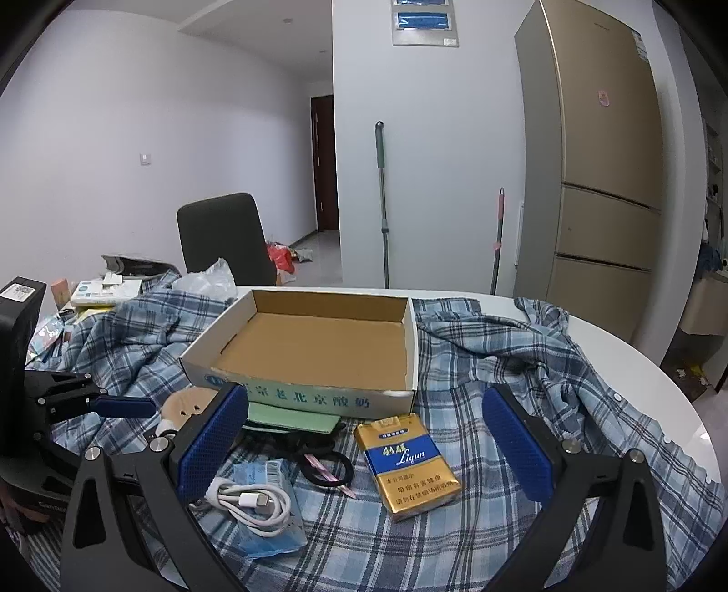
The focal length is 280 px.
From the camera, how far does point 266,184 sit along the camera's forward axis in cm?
272.4

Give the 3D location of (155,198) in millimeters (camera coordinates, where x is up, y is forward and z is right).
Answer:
(707, 1391, -1379)

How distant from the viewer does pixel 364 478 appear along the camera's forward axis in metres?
0.18

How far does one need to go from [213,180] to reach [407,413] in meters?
2.40

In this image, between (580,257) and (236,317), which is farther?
(580,257)

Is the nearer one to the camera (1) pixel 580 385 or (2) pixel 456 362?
(1) pixel 580 385

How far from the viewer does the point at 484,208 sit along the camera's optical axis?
1206mm

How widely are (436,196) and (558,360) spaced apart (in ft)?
3.84

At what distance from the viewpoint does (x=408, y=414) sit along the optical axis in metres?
0.23

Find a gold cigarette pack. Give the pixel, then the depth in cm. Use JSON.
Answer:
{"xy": [404, 465], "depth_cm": 17.7}

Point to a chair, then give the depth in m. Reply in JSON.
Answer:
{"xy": [223, 237], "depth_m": 1.007}

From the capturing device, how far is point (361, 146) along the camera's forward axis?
3.974 ft

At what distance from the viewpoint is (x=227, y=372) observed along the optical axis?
0.24m

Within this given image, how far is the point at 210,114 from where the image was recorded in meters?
1.66

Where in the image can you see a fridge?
(599,182)

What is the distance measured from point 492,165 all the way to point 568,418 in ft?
4.16

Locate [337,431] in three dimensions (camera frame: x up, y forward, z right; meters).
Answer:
(-0.109, 0.222, -0.021)

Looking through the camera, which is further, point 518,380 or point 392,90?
point 392,90

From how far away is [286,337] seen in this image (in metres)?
0.36

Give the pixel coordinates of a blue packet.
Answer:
(279, 544)

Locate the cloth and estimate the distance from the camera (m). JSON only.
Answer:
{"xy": [500, 364], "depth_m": 0.285}

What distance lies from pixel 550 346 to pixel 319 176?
415.5 centimetres

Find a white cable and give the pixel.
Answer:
[255, 501]
